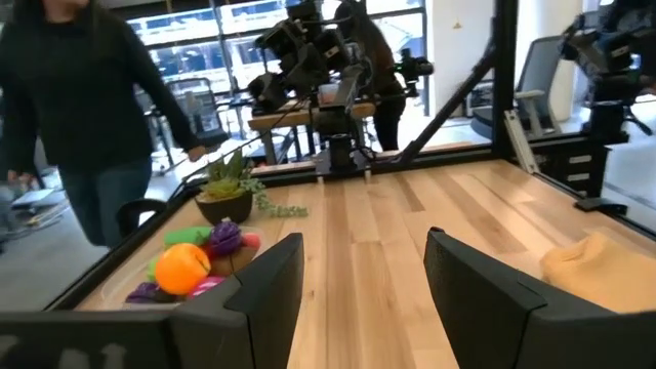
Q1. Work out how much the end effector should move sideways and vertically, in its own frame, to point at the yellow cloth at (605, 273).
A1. right 25.8 cm; down 13.3 cm

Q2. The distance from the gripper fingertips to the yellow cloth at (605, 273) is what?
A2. 34.0 cm

